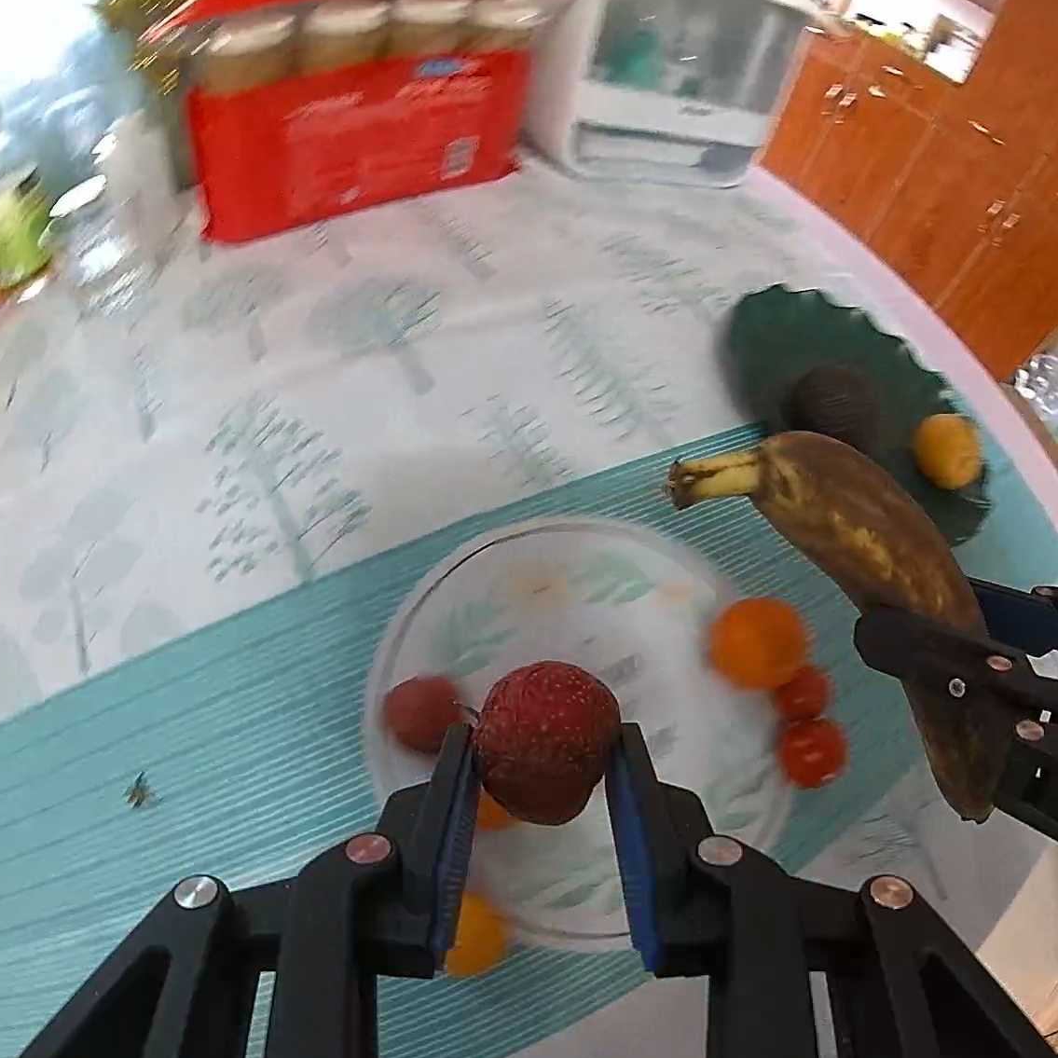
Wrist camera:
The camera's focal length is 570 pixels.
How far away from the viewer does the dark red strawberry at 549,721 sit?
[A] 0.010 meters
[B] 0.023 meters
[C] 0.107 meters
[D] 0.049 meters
C
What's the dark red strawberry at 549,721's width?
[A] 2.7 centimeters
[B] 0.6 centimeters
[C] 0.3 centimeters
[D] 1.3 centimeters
A
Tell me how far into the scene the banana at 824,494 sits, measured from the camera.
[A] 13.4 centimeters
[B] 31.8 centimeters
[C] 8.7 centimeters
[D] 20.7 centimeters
A
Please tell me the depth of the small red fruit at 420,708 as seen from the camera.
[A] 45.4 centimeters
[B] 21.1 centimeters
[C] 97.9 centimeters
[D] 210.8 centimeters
B
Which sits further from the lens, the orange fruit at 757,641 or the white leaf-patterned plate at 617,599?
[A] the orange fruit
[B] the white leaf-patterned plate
B
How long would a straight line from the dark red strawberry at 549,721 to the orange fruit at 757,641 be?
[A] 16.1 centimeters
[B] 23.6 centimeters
A
